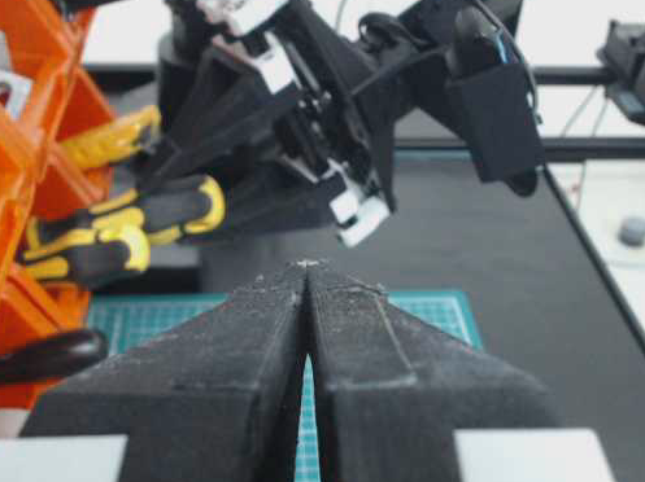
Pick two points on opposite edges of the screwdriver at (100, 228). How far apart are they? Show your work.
Physical size ≈ 9.2 cm
Edge pixels: (28, 245), (224, 199)
Size in the image = sqrt((224 - 28)^2 + (245 - 199)^2) = 201 px
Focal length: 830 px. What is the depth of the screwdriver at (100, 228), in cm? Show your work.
Depth = focal length * physical size / size in the image = 830 * 9.2 / 201 = 38.0 cm
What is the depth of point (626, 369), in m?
0.55
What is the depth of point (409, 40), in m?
0.42
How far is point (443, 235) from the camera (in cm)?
66.3
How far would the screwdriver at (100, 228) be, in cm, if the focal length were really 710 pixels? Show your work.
Depth = focal length * physical size / size in the image = 710 * 9.2 / 201 = 32.5 cm
